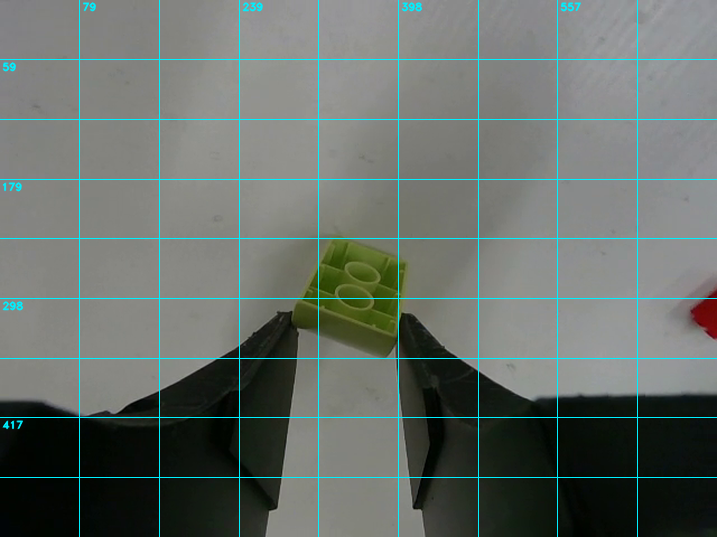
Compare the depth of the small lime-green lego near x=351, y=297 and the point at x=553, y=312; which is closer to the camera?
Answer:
It looks like the small lime-green lego near x=351, y=297 is nearer.
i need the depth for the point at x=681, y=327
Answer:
Approximately 181 millimeters.
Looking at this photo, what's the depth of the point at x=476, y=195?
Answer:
Roughly 156 millimeters.
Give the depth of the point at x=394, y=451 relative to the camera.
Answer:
The point at x=394, y=451 sits about 228 millimeters away.
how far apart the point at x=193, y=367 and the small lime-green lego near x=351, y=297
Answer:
I get 105 millimeters.
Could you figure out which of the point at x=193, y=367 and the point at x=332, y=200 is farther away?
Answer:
The point at x=193, y=367 is the farther one.
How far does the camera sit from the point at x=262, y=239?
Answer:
Roughly 169 millimeters from the viewpoint.
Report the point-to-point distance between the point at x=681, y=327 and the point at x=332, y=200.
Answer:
Roughly 154 millimeters in a straight line.
